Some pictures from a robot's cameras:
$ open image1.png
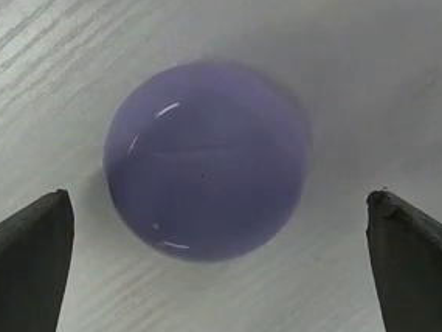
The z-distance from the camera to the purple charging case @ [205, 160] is fourteen centimetres.
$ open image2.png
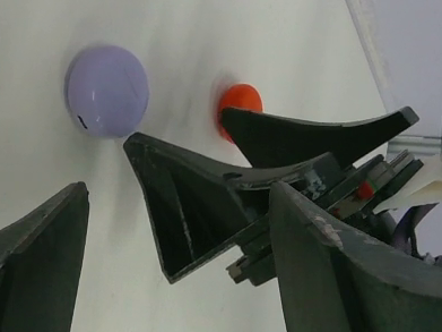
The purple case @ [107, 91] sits twenty-two centimetres from the camera.
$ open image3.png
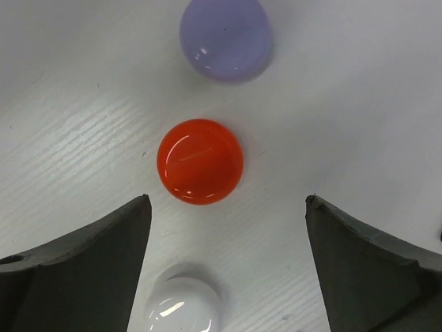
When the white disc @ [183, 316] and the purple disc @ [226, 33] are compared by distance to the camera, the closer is the purple disc.
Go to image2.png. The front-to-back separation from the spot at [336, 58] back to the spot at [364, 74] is thirteen centimetres.
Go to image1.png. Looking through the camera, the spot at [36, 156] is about sixteen centimetres away.
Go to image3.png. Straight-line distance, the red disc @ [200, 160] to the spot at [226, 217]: four centimetres.
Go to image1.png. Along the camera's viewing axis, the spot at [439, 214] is sixteen centimetres out.
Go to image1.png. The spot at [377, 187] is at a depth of sixteen centimetres.
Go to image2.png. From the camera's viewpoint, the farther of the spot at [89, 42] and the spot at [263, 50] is the spot at [263, 50].
